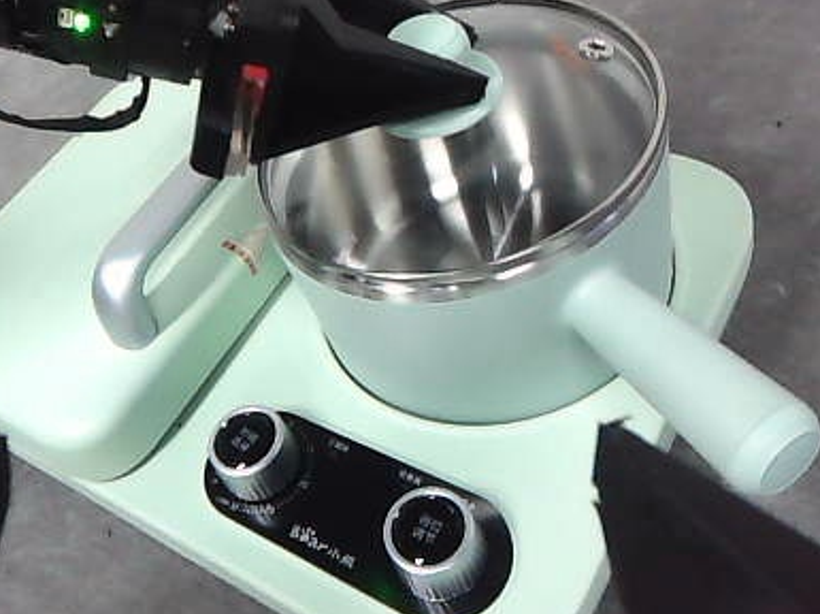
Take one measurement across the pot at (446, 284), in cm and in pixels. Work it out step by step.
True size: about 13.4 cm
Edge pixels: (346, 365), (669, 221)
Size in pixels = sqrt((669 - 346)^2 + (365 - 221)^2) = 354 px
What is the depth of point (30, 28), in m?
0.305
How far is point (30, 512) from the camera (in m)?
0.483
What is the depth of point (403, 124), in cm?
34.2
